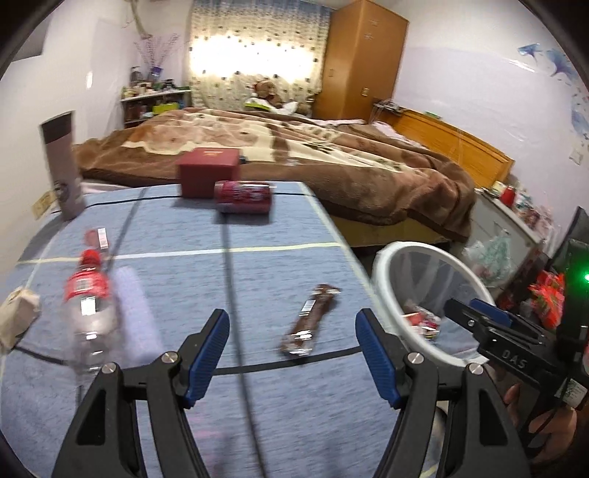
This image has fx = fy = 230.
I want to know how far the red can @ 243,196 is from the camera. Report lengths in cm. 31.2
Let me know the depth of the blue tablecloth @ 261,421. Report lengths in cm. 13.8
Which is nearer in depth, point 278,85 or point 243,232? point 243,232
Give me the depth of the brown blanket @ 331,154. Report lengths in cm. 87.0
